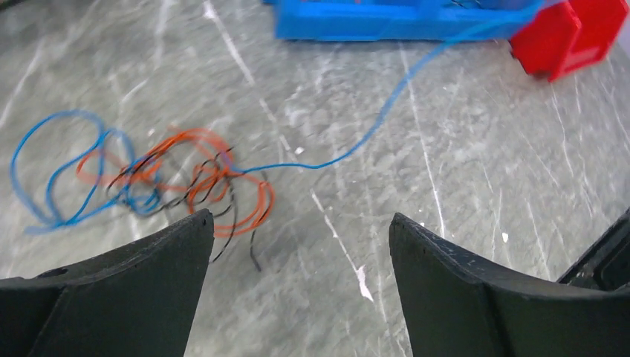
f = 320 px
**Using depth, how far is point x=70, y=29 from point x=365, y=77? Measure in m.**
Roughly 0.274 metres.

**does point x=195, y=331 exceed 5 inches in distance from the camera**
Yes

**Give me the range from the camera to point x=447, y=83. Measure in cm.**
I'd estimate 38.2 centimetres.

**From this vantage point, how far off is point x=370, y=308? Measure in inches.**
11.2 inches from the camera.

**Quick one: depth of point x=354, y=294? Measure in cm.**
28.3 centimetres, roughly.

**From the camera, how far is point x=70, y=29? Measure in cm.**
Depth: 26.9 centimetres.

